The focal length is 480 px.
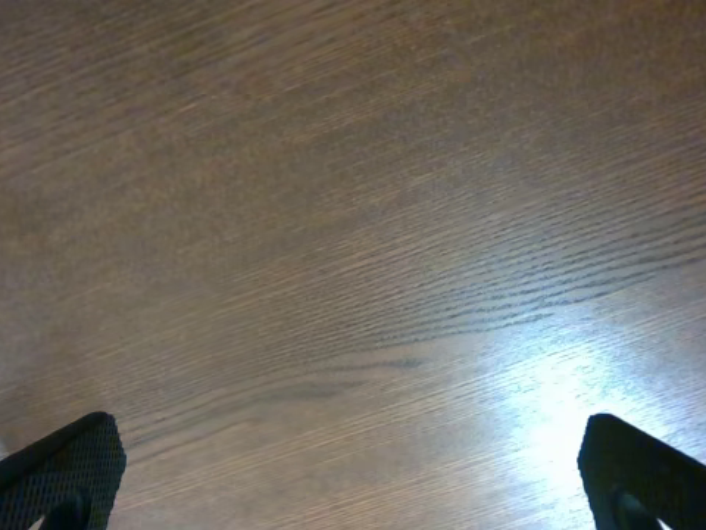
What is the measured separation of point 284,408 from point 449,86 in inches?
7.65

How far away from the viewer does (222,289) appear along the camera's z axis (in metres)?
0.26

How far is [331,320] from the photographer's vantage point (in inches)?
10.26

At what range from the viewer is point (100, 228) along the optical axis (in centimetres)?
24.5

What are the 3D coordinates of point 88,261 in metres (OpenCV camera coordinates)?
(-0.139, -0.002, 0.249)

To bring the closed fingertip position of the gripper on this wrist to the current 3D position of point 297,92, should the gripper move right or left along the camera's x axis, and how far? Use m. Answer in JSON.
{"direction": "left", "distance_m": 0.026}

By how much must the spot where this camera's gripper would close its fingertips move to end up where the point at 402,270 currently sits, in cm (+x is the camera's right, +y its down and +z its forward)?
(2.7, -3.2, 16.0)

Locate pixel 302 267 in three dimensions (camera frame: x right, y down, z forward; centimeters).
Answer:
(-2.7, 0.1, 25.3)

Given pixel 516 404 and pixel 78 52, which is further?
pixel 516 404

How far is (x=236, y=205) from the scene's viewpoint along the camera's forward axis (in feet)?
0.80

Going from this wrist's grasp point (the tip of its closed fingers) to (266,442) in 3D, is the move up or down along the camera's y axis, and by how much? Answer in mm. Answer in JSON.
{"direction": "down", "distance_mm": 69}

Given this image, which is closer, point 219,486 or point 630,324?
point 630,324

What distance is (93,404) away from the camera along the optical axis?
0.887ft

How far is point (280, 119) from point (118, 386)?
173 mm

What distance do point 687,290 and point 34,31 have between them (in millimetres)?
358

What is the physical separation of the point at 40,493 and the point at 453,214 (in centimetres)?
21.2

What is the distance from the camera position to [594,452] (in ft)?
0.30

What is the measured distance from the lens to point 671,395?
0.28m

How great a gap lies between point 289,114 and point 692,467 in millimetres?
210

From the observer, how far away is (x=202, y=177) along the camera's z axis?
240 millimetres

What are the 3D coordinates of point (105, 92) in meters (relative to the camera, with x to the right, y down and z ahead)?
(-0.120, -0.084, 0.229)

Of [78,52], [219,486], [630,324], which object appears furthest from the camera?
[219,486]

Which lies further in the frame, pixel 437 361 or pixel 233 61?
pixel 437 361

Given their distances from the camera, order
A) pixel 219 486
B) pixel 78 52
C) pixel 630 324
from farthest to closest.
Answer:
pixel 219 486, pixel 630 324, pixel 78 52

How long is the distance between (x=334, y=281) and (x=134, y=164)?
118 millimetres

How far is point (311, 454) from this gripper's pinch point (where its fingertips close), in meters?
0.20

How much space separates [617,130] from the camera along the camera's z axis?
23.9 centimetres
